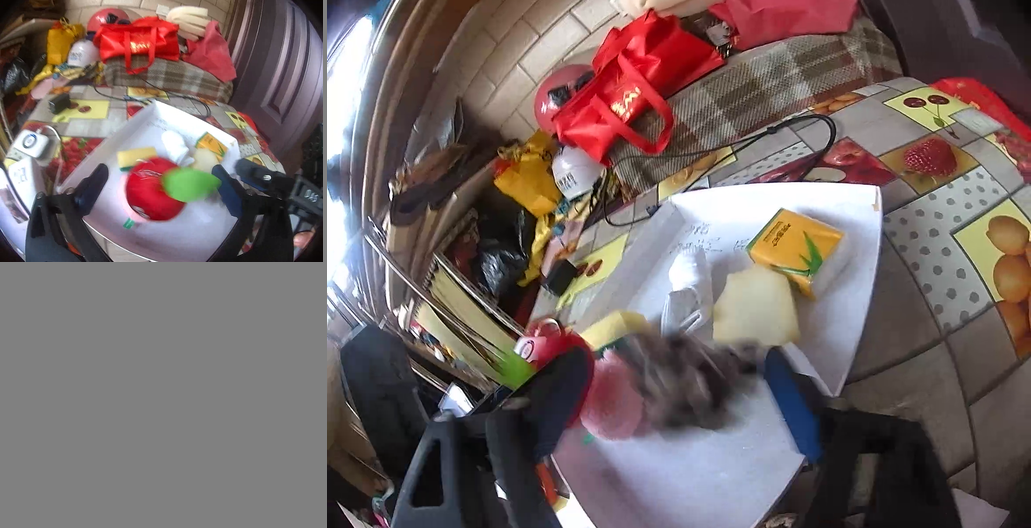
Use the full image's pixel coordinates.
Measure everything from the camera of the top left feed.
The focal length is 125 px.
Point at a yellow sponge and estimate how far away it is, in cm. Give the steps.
Pixel: (137, 156)
Endpoints: (117, 160), (156, 152)
Apparent size = √((156 - 117)² + (160 - 152)²) = 40 px
Physical size ≈ 5.8 cm
Depth = focal length × physical size / apparent size = 125 × 5.8 / 40 = 18.1 cm
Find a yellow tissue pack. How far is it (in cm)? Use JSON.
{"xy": [212, 144], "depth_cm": 25.8}
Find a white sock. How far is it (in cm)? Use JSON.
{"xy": [175, 146], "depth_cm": 21.7}
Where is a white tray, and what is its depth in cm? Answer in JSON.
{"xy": [181, 231], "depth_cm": 13.2}
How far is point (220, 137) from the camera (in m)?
0.292
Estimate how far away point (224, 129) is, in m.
0.388
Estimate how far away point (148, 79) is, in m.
0.553
